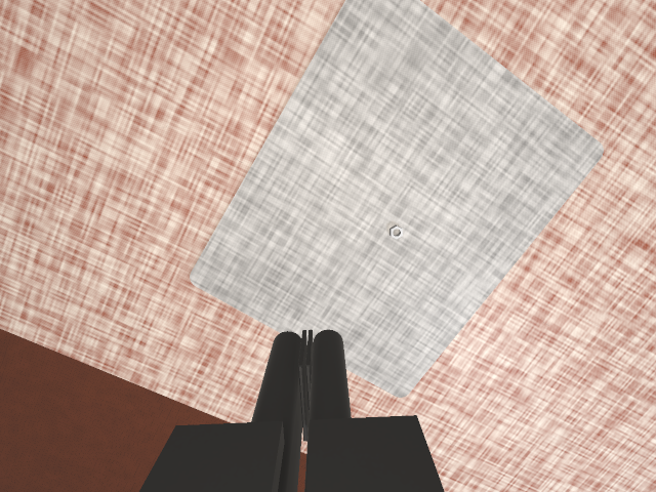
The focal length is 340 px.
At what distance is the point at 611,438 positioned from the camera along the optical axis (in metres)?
0.46

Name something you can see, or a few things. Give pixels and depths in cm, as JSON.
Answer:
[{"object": "nut", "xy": [396, 236], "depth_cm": 36.8}]

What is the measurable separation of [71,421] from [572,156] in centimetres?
187.1

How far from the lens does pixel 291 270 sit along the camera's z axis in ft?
1.25

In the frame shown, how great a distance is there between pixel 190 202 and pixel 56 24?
0.20m

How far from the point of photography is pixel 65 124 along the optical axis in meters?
0.34

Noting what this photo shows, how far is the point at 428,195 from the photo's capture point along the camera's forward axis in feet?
1.19

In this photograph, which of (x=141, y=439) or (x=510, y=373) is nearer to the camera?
(x=510, y=373)

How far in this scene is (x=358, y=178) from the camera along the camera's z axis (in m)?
0.36

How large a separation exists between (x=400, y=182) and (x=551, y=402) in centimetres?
35.4

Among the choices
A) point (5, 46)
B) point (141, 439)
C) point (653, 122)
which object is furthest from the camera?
point (141, 439)

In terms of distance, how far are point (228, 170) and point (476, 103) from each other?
26.1 centimetres

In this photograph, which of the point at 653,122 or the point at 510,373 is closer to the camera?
the point at 653,122

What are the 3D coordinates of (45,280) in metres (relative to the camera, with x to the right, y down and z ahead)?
(-0.319, 0.039, 0.382)

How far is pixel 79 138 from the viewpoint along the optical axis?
343 millimetres

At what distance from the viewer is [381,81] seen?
1.090 ft

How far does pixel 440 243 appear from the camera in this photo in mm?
377

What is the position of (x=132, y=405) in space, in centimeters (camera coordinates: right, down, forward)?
(-79.8, 65.2, 138.5)
